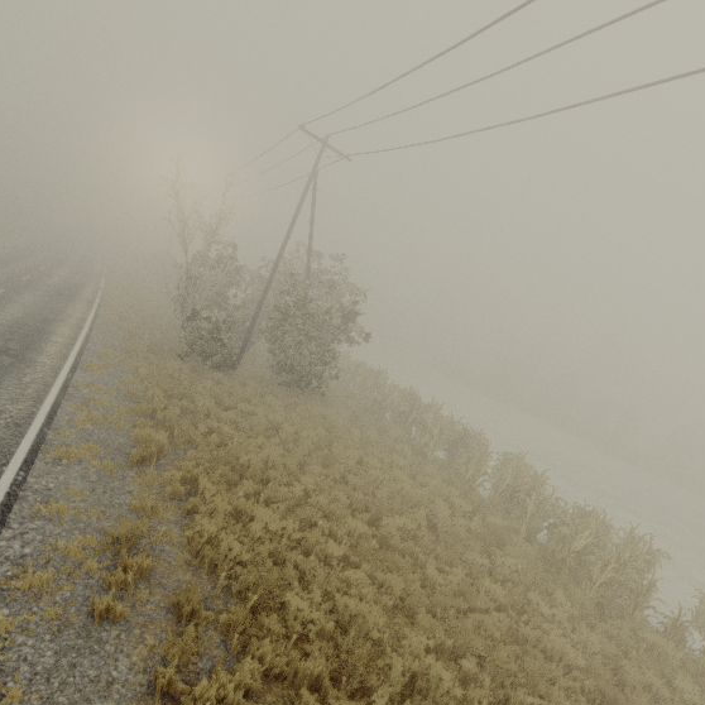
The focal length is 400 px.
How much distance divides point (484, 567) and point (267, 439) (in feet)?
24.5

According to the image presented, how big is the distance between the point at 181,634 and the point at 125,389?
9698 millimetres

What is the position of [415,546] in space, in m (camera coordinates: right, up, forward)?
(1.49, -4.68, 9.65)

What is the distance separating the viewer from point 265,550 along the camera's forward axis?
7260 mm

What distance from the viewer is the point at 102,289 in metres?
27.4

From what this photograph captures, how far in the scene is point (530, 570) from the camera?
10301 mm

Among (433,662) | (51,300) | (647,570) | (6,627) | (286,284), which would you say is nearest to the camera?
(6,627)

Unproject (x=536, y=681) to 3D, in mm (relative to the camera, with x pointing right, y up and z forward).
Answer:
(3033, -5456, 6639)

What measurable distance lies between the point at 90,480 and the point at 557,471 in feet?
81.3

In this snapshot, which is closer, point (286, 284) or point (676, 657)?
point (676, 657)

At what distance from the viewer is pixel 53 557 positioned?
5798 mm

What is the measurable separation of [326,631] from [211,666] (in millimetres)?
1886

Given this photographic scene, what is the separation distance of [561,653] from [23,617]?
868 centimetres

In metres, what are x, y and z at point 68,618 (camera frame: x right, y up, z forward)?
(-3.65, -3.43, 4.98)

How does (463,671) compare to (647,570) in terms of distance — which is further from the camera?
(647,570)

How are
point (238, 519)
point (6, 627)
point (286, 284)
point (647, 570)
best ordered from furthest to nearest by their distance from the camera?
point (286, 284) > point (647, 570) > point (238, 519) > point (6, 627)

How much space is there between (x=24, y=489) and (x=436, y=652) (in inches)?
307

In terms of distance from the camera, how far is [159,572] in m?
6.25

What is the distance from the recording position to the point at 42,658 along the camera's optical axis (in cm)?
445

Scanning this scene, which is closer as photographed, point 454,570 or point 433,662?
point 433,662

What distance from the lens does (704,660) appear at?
8924mm

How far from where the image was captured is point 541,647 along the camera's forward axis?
7.49 metres
